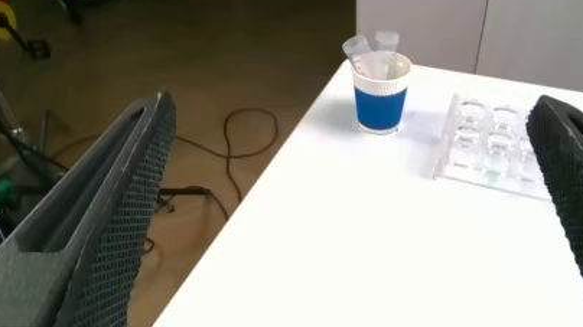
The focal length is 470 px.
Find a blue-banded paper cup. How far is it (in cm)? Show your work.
Pixel: (381, 85)
Endpoints: (381, 52), (381, 133)
Size in pixels = 133 - 52 = 81 px
Actual size ≈ 10.6 cm
Distance from the camera = focal length · actual size / size in pixels = 470 · 10.6 / 81 = 61.5 cm
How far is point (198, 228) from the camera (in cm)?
151.7
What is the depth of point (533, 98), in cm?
66.9
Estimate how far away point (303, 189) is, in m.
0.560
